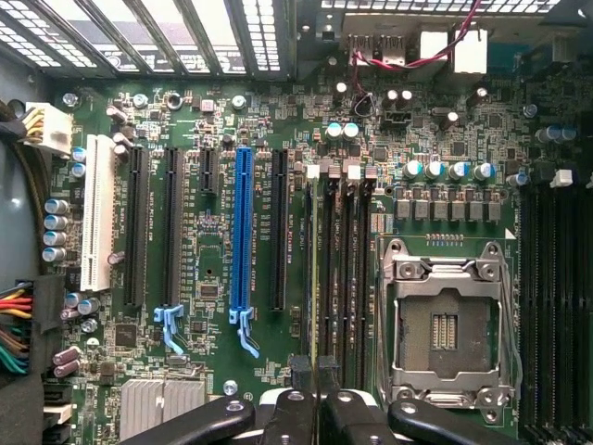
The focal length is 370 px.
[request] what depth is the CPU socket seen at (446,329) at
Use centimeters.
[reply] ~20.8 centimeters
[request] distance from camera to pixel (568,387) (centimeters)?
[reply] ~20.4 centimeters
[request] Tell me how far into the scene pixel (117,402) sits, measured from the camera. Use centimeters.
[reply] ~20.9 centimeters
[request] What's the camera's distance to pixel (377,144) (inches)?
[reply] ~8.4 inches
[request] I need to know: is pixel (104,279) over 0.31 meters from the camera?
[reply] nope
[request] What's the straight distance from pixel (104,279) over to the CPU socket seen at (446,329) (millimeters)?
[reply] ~196 millimeters
